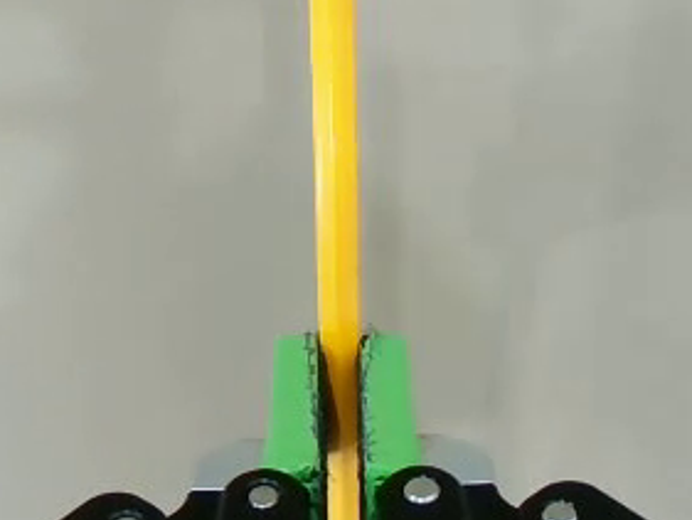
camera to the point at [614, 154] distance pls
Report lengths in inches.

approx. 7.7 inches

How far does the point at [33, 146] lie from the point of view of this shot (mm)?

approx. 191 millimetres

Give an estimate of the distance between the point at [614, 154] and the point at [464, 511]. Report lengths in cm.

approx. 11.6 centimetres

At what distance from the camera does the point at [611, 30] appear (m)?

approx. 0.186 metres

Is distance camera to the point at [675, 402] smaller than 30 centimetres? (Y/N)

Y

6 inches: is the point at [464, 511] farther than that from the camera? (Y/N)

N

